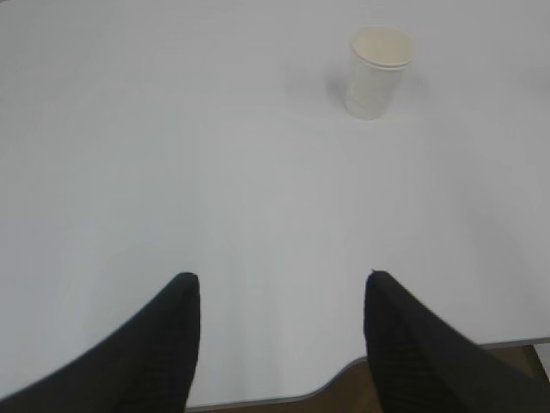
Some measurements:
**Question:** Figure out whether the cup at (378, 71) lies left or right of the hand.
**Answer:** right

**Question:** Given the gripper's current pointing direction, how far ahead of the fingertips is the cup at (378, 71)? Give it in centimetres. Digits only.
**Answer:** 36.6

